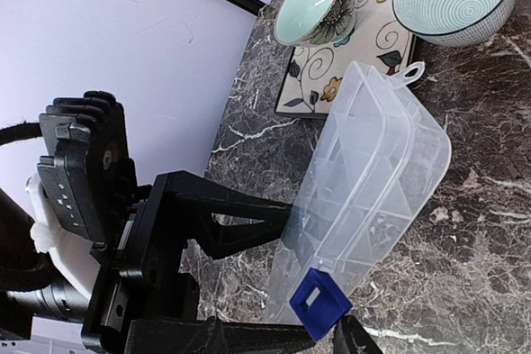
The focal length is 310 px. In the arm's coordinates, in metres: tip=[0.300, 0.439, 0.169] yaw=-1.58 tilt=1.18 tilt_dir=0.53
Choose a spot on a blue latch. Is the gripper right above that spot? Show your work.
Blue latch: pixel (319, 303)
Where the gripper would land: (455, 308)
Error right in the image ≈ 0.012 m, after correcting for the viewing angle (in raw pixels, the point is left of the landing spot)
Error up in the image ≈ 0.009 m
Image right, in the arm's axes = (cos(yaw), sin(yaw)) = (cos(-1.58), sin(-1.58)) = (-0.009, -1.000)
Image up, in the arm's axes = (-sin(yaw), cos(yaw)) = (1.000, -0.009)
Move = error right * image right + error up * image up = 0.012 * (-0.009, -1.000) + 0.009 * (1.000, -0.009) = (0.009, -0.012) m
Goal = tip + move = (0.300, 0.439) + (0.009, -0.012) = (0.309, 0.427) m
Length of the move = sqrt(0.009^2 + (-0.012)^2) = 0.015 m
Lined up (within 0.02 m)? 0.015 < 0.02, so yes
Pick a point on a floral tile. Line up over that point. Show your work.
Floral tile: pixel (379, 42)
Where the gripper would land: (455, 308)
Error right in the image ≈ -0.007 m
Error up in the image ≈ 0.263 m
Image right, in the arm's axes = (cos(yaw), sin(yaw)) = (cos(-1.58), sin(-1.58)) = (-0.009, -1.000)
Image up, in the arm's axes = (-sin(yaw), cos(yaw)) = (1.000, -0.009)
Move = error right * image right + error up * image up = -0.007 * (-0.009, -1.000) + 0.263 * (1.000, -0.009) = (0.263, 0.005) m
Goal = tip + move = (0.300, 0.439) + (0.263, 0.005) = (0.563, 0.444) m
Length of the move = sqrt(0.263^2 + 0.005^2) = 0.263 m
Lined up before the move (within 0.02 m)? 0.263 >= 0.02, so no
